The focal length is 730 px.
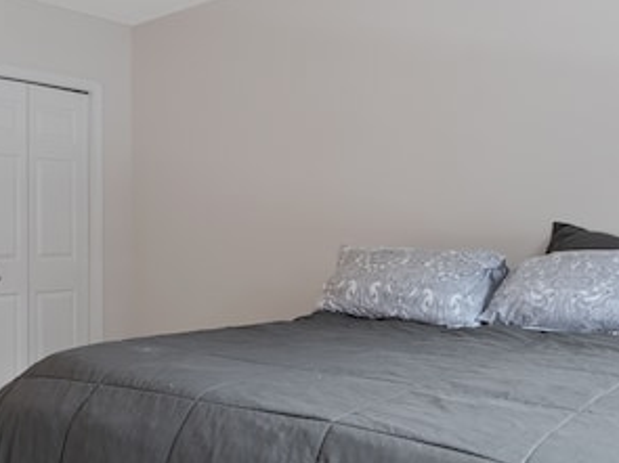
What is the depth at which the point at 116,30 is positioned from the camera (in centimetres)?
432

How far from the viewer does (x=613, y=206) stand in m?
2.82

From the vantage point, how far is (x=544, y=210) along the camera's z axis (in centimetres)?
296

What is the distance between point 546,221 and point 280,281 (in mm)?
1321

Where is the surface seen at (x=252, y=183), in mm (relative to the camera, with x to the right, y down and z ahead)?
(-304, -252, 3830)

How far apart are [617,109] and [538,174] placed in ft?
1.15

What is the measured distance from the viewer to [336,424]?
1.30 m

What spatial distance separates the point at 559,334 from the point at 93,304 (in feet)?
9.02

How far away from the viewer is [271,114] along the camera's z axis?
12.3ft

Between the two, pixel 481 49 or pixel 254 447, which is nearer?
pixel 254 447

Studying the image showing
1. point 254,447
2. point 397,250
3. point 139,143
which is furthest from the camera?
point 139,143

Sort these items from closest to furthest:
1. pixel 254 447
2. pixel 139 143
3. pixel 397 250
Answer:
pixel 254 447, pixel 397 250, pixel 139 143

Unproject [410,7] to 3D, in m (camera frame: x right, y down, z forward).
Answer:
(0.42, -0.98, 3.30)

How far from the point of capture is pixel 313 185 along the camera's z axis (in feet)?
11.8

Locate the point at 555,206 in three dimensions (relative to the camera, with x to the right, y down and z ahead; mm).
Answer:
(900, -96, 2942)

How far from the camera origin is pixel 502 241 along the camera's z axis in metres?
3.05

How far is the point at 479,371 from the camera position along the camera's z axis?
176cm

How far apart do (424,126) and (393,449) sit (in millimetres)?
2221

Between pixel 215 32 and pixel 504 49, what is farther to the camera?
pixel 215 32

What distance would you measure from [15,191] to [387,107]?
1989mm

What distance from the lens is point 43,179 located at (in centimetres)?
393

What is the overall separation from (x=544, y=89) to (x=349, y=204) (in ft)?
3.15
